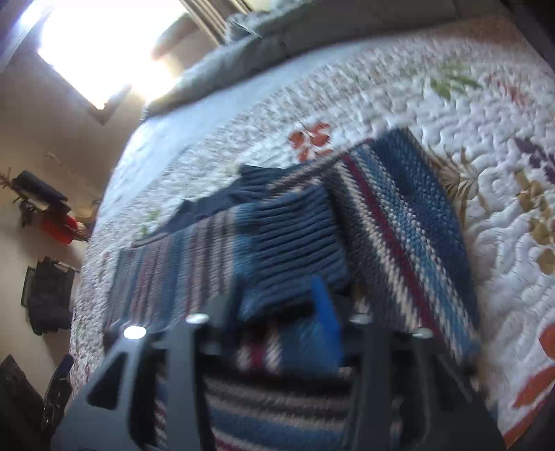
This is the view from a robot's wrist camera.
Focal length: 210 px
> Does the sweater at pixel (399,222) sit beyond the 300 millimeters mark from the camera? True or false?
False.
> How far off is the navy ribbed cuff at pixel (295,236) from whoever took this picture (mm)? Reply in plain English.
It's about 161 millimeters away.
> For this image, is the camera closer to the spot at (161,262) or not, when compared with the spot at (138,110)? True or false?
True.
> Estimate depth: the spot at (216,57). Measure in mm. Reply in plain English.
It's roughly 574 millimeters from the lens.
